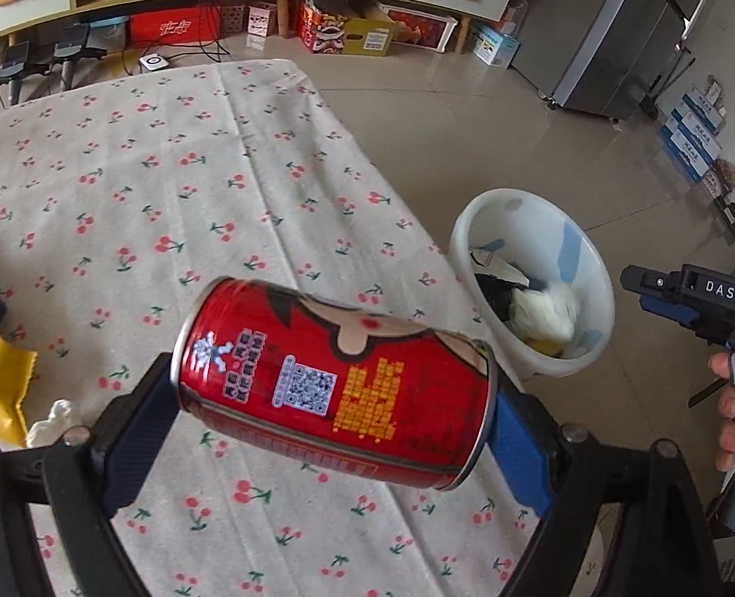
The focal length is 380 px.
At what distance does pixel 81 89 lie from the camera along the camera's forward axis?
0.23 meters

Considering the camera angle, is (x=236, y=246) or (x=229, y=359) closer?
(x=229, y=359)

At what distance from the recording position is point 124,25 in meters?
0.67

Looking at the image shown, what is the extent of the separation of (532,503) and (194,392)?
0.09 metres

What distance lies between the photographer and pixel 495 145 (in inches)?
38.26

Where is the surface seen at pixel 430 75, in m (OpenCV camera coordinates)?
(0.231, -0.733, 1.085)

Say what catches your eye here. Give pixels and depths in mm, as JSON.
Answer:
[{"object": "red drink can", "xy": [333, 379], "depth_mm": 91}, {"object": "white tissue wad", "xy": [53, 419], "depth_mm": 124}, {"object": "white trash bin", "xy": [540, 221], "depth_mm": 369}, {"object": "cherry-print tablecloth", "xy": [217, 166], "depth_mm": 239}]

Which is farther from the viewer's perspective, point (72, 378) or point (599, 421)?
point (599, 421)

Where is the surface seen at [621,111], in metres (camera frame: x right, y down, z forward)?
(1.414, -0.933, 1.486)

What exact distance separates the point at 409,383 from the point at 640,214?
4.956 feet

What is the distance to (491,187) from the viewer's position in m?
0.86

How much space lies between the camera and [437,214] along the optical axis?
0.75 m

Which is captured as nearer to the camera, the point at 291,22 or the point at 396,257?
the point at 396,257

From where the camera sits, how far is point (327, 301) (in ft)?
0.35

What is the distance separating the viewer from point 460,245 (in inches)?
11.57

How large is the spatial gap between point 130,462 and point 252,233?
175mm

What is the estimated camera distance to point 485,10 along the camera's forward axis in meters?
1.07

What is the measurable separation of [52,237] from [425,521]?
281 millimetres
